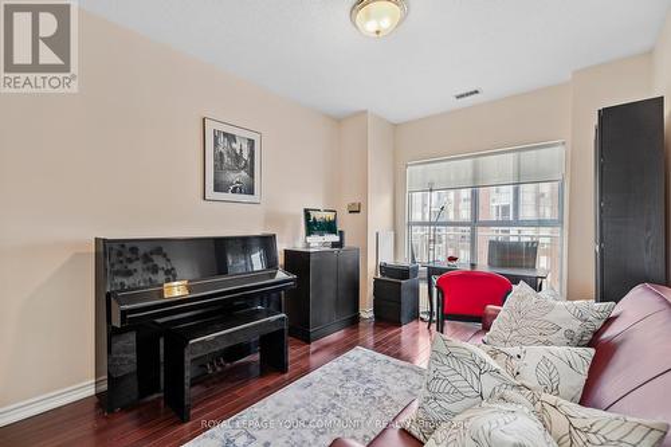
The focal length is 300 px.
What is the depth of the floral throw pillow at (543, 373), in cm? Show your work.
Edges: (478, 346), (595, 351)
True size ~ 39.8 cm
Size in pixels = sqrt((595 - 478)**2 + (351 - 346)**2) = 117 px
Depth = focal length * true size / size in pixels = 300 * 39.8 / 117 = 102.1 cm
